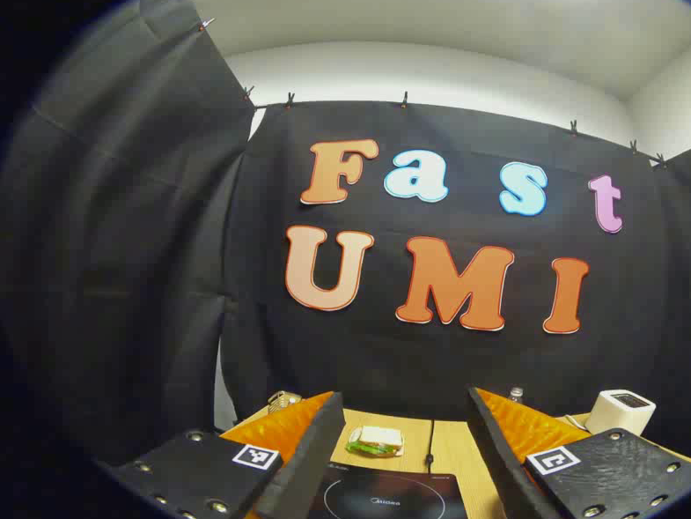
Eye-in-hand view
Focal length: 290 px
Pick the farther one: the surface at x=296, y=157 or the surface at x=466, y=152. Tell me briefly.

The more distant is the surface at x=296, y=157.

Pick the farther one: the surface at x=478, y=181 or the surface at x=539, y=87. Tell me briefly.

The more distant is the surface at x=539, y=87.

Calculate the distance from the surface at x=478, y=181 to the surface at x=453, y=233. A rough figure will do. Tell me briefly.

They're about 25 cm apart.

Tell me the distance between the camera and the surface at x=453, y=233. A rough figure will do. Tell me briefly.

The surface at x=453, y=233 sits about 89 cm away.

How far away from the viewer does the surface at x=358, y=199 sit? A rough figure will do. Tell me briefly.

Maybe 99 cm.

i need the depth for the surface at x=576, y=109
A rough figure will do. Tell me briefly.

101 cm, roughly.

